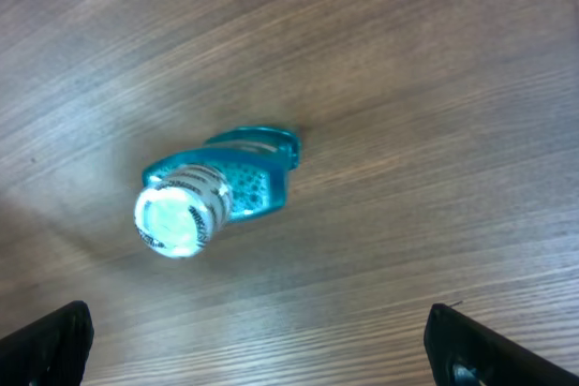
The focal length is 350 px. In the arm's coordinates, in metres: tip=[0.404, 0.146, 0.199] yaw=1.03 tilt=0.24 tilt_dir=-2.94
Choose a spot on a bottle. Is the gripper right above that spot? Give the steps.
Bottle: pixel (217, 183)
Where the gripper would land: (300, 174)
Error right in the picture ≈ -0.033 m
Error up in the picture ≈ 0.020 m, ignoring height (the point only appears below the landing spot because of the viewpoint)
Picture right, in the arm's axes = (cos(yaw), sin(yaw)) = (cos(1.03), sin(1.03)) = (0.515, 0.857)
Picture up, in the arm's axes = (-sin(yaw), cos(yaw)) = (-0.857, 0.515)
Move = error right · picture right + error up · picture up = -0.033 · (0.515, 0.857) + 0.020 · (-0.857, 0.515) = (-0.034, -0.018) m
Goal = tip + move = (0.404, 0.146) + (-0.034, -0.018) = (0.370, 0.128) m
Length of the move = √((-0.034)² + (-0.018)²) = 0.038 m
Lined up (within 0.02 m)? 0.038 ≥ 0.02, so no
